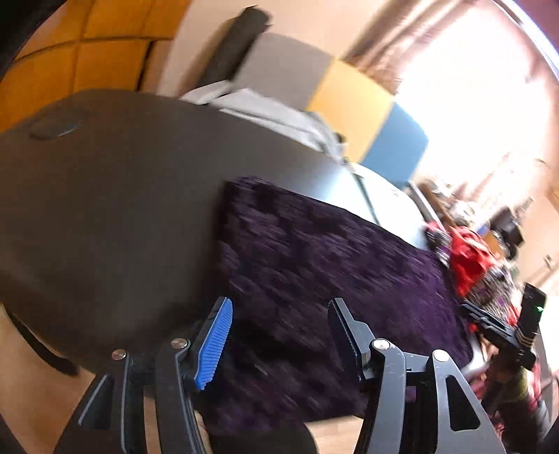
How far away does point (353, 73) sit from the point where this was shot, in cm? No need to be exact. around 77 cm
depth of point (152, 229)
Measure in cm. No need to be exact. around 17 cm
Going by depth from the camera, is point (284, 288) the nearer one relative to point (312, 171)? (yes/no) yes
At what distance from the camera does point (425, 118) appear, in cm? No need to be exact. around 96 cm
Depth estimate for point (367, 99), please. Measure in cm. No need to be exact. around 84 cm
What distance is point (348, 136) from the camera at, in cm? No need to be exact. around 96 cm
